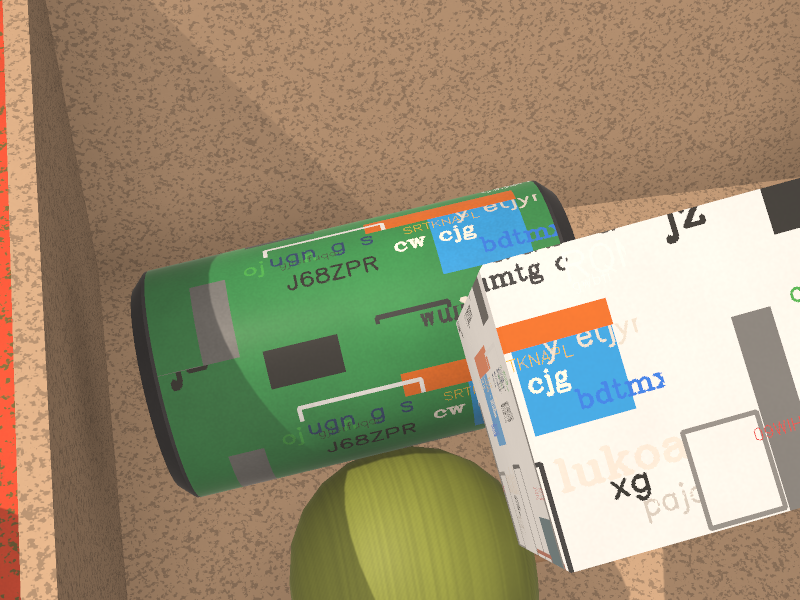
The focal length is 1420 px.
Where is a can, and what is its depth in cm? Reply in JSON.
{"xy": [325, 339], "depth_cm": 37.4}
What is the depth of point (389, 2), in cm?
47.8
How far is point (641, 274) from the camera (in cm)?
27.7
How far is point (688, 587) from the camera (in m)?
0.45
